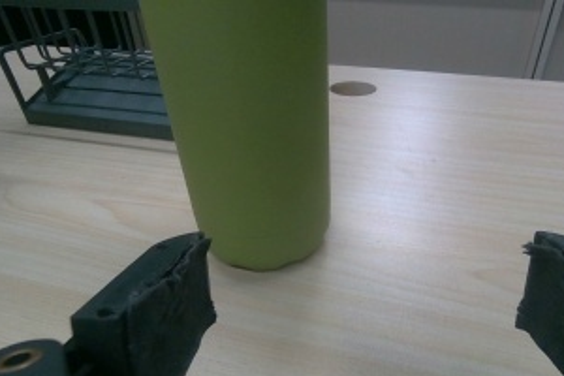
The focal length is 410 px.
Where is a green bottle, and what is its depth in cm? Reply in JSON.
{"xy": [239, 49], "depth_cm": 14.6}
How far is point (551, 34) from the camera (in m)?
1.339
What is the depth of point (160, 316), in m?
0.072
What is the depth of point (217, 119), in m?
0.162
